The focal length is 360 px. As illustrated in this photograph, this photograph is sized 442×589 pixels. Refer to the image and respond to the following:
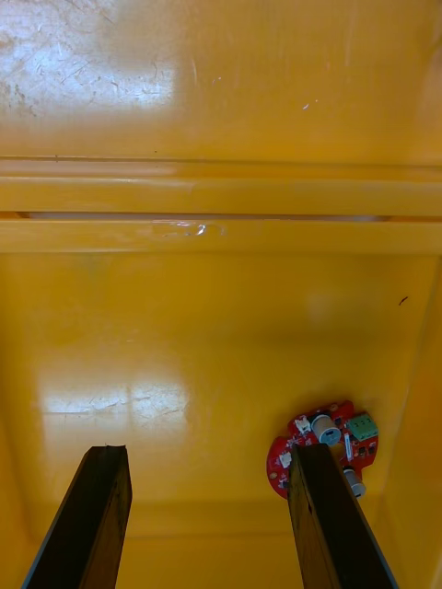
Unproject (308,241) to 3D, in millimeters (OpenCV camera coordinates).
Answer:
(42, -19, 160)

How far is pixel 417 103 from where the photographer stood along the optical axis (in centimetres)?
20.0

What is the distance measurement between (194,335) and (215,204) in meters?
0.114

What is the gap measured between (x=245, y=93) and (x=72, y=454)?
0.277m

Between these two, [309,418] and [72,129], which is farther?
[309,418]

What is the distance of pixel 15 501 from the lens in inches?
11.25

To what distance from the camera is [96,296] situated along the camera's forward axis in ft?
0.760

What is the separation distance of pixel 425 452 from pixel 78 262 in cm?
27.0

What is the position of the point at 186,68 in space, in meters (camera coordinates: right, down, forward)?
(-0.014, -0.115, 0.190)

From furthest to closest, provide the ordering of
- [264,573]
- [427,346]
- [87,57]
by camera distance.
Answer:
[264,573], [427,346], [87,57]

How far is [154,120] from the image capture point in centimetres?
19.8

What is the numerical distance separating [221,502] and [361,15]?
34.5cm

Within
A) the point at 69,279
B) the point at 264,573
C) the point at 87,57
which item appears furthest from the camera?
the point at 264,573

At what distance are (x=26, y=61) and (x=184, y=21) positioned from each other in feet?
0.278

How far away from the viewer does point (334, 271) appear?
23.2 cm

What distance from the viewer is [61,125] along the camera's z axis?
197 mm

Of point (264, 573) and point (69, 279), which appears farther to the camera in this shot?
point (264, 573)

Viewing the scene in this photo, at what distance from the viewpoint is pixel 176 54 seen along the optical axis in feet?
0.617

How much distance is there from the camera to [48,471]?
0.919ft

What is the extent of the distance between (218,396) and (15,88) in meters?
0.226

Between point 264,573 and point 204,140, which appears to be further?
point 264,573

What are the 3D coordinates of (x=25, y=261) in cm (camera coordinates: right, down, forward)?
(-11.5, -1.5, 22.2)

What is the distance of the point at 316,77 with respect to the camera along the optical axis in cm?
19.4
